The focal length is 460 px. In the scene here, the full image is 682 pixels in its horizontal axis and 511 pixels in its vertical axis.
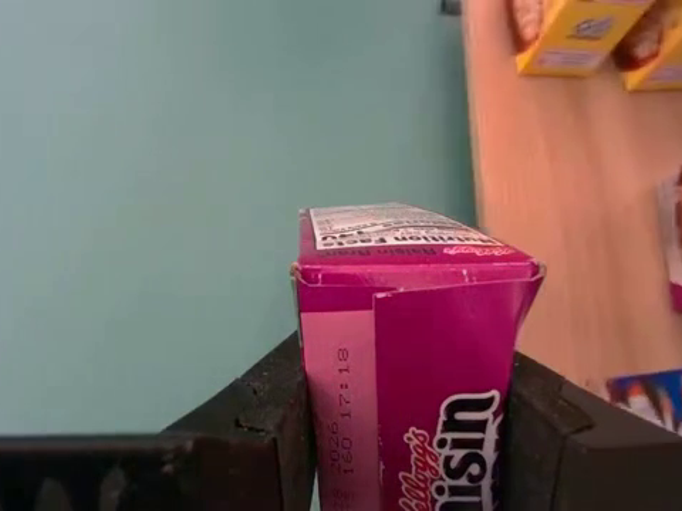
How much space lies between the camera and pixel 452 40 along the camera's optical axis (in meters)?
0.328

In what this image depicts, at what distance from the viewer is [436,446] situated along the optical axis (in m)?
0.076

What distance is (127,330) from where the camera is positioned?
0.240m

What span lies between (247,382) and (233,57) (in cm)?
28.3

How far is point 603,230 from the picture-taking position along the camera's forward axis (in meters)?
0.229

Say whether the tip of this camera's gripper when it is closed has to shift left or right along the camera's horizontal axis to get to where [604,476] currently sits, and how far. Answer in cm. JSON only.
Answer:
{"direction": "right", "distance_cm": 1.8}

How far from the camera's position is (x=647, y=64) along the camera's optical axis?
0.246 metres

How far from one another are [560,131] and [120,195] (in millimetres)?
250

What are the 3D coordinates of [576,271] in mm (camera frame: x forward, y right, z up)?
(220, 114, -8)

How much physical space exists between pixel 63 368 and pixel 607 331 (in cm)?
26.5

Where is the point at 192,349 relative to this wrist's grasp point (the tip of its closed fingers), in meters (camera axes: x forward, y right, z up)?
(0.130, -0.089, -0.029)

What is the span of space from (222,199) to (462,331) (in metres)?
0.222

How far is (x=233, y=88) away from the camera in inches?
11.70

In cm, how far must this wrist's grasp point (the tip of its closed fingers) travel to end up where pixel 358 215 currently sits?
3.1

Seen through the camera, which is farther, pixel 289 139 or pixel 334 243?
pixel 289 139

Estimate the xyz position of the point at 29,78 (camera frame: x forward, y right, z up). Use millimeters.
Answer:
(286, -194, 110)

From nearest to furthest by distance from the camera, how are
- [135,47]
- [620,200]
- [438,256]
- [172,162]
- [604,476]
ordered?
[604,476] < [438,256] < [620,200] < [172,162] < [135,47]

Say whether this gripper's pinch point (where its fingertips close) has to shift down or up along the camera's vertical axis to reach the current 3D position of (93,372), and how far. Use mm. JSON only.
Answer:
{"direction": "down", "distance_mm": 39}

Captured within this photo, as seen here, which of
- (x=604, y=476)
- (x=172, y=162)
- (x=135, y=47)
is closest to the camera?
(x=604, y=476)

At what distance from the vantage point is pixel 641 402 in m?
0.161

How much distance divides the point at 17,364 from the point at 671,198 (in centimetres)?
33.9

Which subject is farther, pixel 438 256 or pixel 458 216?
pixel 458 216

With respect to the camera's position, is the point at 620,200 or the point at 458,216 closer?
the point at 620,200

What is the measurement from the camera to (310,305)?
7.2 cm

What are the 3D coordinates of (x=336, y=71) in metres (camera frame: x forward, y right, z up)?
(0.309, -0.003, 0.123)

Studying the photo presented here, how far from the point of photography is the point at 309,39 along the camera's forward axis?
1.038ft

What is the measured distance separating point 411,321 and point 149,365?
0.202 meters
